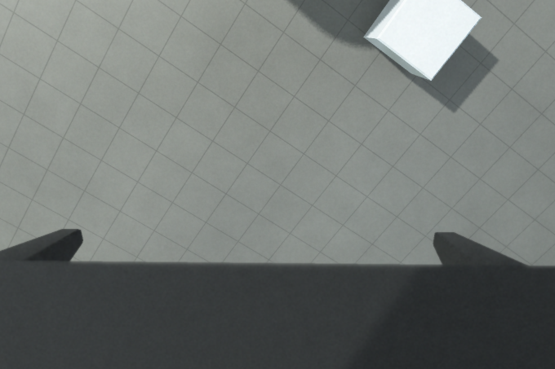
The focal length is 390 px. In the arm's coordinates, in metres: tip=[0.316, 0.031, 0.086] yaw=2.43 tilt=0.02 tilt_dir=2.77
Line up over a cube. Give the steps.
Cube: at (422, 25)
Spot straight below the gripper: (269, 143)
Gap right in the image ≈ 0.066 m
Gap up in the image ≈ 0.060 m
Image right, in the arm's axes = (cos(yaw), sin(yaw)) = (cos(2.43), sin(2.43)) = (-0.757, 0.653)
Image up, in the arm's axes = (-sin(yaw), cos(yaw)) = (-0.653, -0.757)
Move = gap right · image right + gap up · image up = 0.066 · (-0.757, 0.653) + 0.060 · (-0.653, -0.757) = (-0.089, -0.002) m
New position = tip + move = (0.316, 0.031) + (-0.089, -0.002) = (0.227, 0.029) m
Distance to move = √((-0.089)² + (-0.002)²) = 0.089 m
Lined up already (within 0.02 m)? 0.089 ≥ 0.02, so no
